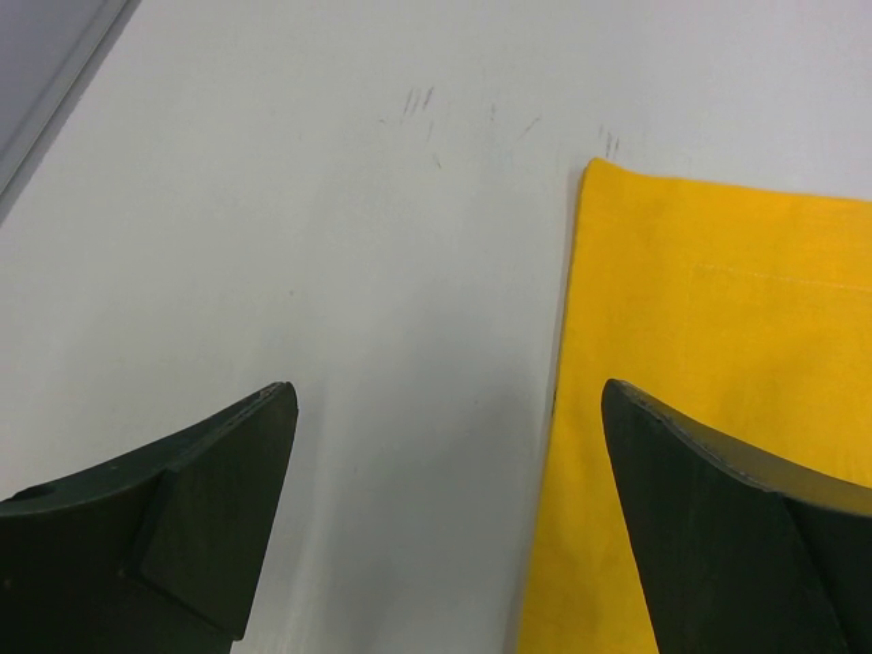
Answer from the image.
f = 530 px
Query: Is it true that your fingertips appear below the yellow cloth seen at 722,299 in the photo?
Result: yes
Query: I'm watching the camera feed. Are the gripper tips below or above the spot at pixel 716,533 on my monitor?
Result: above
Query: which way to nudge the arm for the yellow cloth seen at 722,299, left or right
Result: right
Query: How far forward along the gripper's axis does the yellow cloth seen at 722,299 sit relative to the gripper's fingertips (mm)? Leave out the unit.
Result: 61
